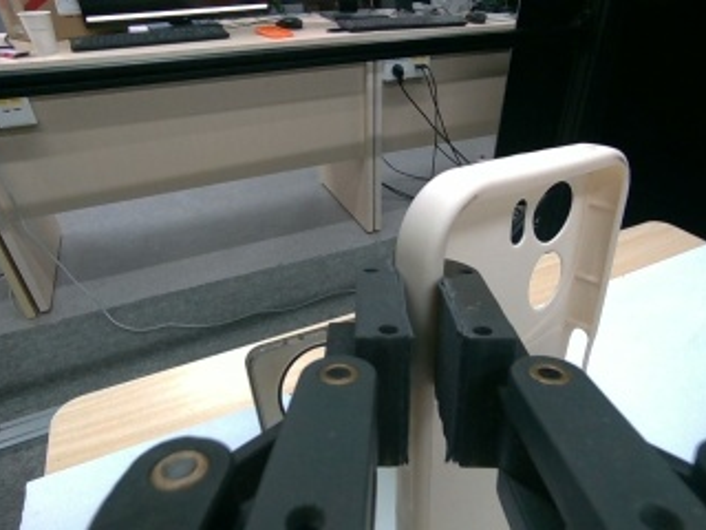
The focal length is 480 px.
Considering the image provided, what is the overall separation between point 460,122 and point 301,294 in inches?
34.75

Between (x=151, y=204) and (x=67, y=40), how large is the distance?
2.851 feet

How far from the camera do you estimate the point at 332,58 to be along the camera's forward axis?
1185 mm

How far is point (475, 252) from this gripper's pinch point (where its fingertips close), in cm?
3.6

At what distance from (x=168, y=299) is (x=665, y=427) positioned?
5.097 feet

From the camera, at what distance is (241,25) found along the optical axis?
1.639 meters

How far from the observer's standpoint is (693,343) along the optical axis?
1.472 feet

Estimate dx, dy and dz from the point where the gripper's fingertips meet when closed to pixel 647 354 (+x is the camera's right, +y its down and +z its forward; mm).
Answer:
(265, 77, 326)

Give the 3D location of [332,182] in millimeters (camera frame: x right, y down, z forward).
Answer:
(-94, -378, 2201)

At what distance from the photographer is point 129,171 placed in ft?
4.939

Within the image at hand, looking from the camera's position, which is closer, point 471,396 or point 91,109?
point 471,396

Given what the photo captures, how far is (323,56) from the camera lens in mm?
1176

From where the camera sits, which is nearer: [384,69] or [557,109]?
[557,109]

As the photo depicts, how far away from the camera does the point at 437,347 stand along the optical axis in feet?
0.322

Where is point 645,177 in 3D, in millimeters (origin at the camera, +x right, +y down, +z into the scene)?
(803, -240, 1273)

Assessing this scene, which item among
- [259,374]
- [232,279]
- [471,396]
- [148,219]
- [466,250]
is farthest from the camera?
[148,219]

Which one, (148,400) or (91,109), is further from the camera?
(91,109)

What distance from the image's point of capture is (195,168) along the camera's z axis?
157.7 cm

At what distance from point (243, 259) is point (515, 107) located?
3.596ft

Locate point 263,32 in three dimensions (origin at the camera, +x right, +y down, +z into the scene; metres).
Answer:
(-0.279, -0.729, 1.508)

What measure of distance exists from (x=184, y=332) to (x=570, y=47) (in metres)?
1.424

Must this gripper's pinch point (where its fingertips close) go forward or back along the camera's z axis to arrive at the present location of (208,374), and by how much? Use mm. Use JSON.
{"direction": "forward", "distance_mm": 356}

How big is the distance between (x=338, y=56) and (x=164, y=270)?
1.047 meters

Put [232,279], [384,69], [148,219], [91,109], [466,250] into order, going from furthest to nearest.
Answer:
[148,219] > [232,279] > [384,69] > [91,109] > [466,250]

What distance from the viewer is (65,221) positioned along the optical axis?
214.8cm

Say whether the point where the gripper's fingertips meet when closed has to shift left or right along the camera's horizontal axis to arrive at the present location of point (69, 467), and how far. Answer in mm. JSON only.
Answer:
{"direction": "left", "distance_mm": 243}

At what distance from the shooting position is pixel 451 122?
179.1cm
